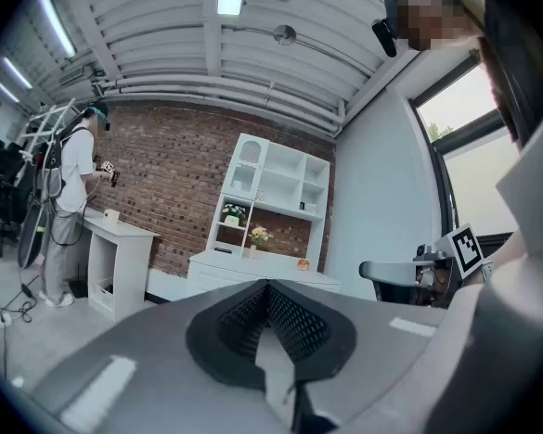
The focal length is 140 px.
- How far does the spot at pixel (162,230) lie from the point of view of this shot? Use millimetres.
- Approximately 1267 mm
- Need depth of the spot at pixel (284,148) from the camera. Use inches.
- Approximately 54.8 in
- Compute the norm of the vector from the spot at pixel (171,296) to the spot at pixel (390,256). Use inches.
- Approximately 82.3 in
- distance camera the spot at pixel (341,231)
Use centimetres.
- Approximately 160.9 cm
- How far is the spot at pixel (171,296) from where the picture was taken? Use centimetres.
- Approximately 117.0 cm
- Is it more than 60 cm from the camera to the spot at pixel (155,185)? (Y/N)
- Y
